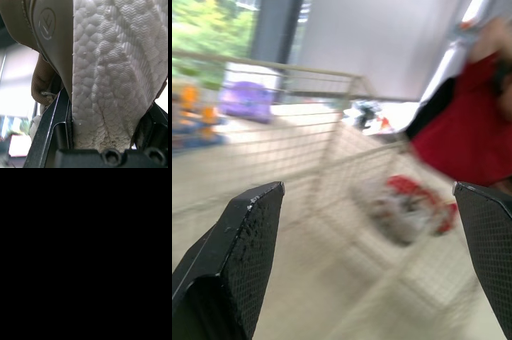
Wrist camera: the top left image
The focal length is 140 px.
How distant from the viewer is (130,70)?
0.056m

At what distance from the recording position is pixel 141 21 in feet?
0.194

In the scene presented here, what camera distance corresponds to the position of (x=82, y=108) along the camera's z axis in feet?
0.205

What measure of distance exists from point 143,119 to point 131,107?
0.012 meters

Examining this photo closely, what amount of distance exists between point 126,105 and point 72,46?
3.7 centimetres

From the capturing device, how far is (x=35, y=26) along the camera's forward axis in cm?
7.1

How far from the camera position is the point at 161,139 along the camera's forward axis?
0.204ft

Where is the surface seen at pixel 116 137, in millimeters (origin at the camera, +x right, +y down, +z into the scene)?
(18, 29, 73)

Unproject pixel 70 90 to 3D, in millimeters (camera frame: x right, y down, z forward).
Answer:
(-7, 3, 73)

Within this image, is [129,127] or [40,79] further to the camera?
[40,79]

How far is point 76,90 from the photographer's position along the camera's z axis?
0.201 ft

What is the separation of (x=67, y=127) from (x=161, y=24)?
0.210 ft

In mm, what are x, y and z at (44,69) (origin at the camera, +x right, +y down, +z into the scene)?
(-29, -10, 100)

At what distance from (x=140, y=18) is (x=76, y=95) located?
0.147 ft

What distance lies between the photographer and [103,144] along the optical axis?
0.076 metres

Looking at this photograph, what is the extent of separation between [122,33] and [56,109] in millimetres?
47

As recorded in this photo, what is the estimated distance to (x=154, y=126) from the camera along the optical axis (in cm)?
6.1

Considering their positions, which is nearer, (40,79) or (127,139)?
(127,139)

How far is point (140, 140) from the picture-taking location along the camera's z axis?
0.070 meters
